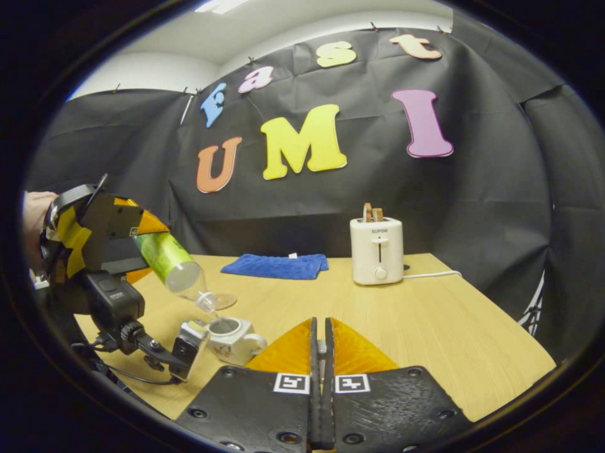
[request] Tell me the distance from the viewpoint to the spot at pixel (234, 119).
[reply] About 88.0 centimeters
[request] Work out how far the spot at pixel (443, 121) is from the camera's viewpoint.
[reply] About 43.5 centimeters
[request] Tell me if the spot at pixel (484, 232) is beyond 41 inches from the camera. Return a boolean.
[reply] False
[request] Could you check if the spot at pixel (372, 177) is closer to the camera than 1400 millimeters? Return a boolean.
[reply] True
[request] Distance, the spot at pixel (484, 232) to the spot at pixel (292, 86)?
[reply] About 103.6 centimeters
